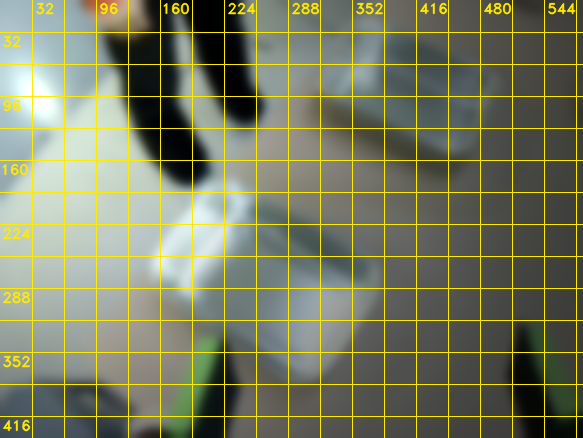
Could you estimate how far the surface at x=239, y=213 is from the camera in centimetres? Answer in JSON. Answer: {"result_cm": 49.0}
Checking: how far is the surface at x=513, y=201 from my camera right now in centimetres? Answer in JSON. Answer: {"result_cm": 49.7}
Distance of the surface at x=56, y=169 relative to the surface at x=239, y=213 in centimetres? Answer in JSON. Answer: {"result_cm": 140.8}
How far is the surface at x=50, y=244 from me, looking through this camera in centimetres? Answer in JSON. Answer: {"result_cm": 152.8}
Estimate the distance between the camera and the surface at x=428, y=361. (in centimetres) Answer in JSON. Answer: {"result_cm": 43.5}
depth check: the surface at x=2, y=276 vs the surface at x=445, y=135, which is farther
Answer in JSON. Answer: {"result": "surface at x=2, y=276"}
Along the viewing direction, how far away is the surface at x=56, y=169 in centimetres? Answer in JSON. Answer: {"result_cm": 164.4}
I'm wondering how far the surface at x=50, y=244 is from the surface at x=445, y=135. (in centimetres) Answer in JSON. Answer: {"result_cm": 140.7}
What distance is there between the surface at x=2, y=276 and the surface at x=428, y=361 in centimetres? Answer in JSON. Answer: {"result_cm": 153.7}
